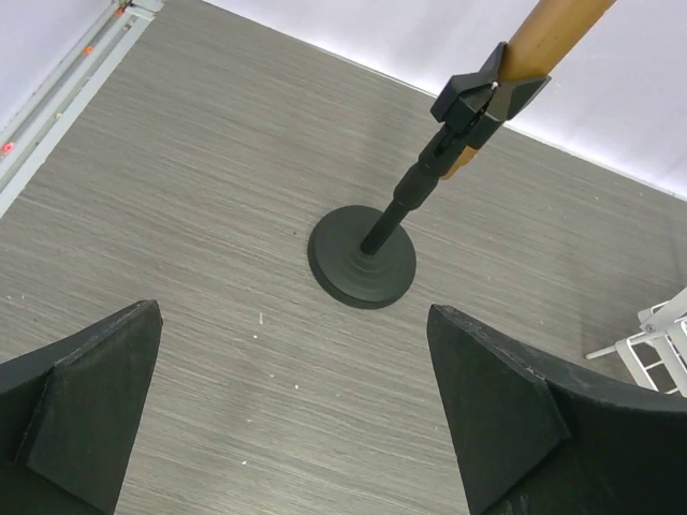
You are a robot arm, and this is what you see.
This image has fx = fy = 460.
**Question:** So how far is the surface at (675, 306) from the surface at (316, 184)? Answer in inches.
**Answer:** 13.6

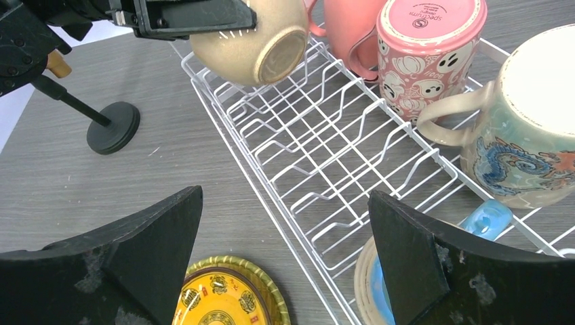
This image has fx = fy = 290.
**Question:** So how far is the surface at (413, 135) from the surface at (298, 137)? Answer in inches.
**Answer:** 6.2

